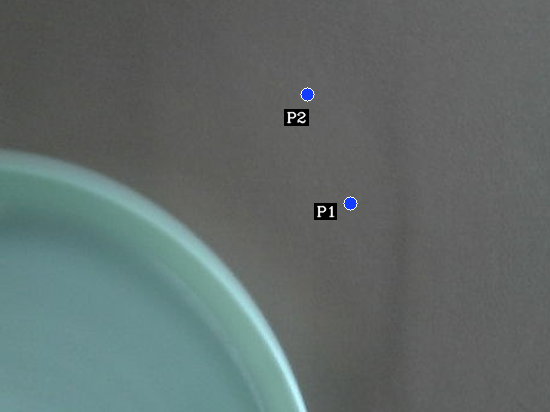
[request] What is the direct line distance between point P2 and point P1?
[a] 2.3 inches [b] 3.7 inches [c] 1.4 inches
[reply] c
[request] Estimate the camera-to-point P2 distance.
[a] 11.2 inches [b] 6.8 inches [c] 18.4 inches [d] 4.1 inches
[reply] b
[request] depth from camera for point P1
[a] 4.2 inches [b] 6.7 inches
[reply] b
